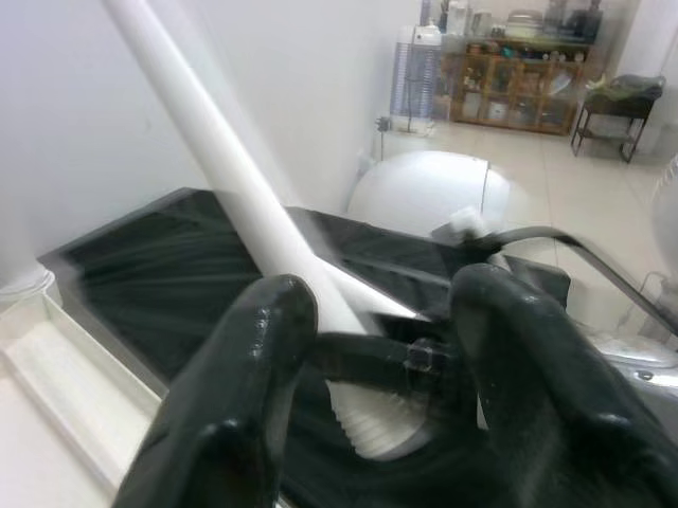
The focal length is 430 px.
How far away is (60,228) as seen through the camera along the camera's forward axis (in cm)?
52.8

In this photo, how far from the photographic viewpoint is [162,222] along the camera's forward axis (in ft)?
2.175

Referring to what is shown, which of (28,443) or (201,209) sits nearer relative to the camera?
(28,443)

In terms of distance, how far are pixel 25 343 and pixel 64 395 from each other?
0.305 feet

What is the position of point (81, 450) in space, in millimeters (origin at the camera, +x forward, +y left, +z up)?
(315, 192, -145)

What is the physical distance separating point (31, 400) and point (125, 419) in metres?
0.082

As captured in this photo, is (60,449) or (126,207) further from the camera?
(126,207)

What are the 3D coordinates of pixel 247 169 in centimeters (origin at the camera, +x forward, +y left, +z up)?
(23.7, 5.2, 4.6)

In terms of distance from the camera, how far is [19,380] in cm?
36.4

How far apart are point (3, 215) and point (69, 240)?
0.284ft

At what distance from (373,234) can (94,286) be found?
38.2cm

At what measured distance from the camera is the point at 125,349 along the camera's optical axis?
428 mm

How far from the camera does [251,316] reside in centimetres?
7.3

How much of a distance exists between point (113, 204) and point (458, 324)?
2.011ft

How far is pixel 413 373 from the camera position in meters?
0.183

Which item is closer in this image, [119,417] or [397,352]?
[397,352]

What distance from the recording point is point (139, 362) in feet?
1.345

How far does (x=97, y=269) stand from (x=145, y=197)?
149 mm

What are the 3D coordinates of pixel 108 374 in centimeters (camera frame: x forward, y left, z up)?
(37.5, 20.4, -10.6)

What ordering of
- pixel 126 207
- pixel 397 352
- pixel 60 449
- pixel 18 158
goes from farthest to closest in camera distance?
pixel 126 207 → pixel 18 158 → pixel 60 449 → pixel 397 352

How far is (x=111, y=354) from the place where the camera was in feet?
1.373

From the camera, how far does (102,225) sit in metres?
0.589

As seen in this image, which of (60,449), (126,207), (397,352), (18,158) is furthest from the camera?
(126,207)
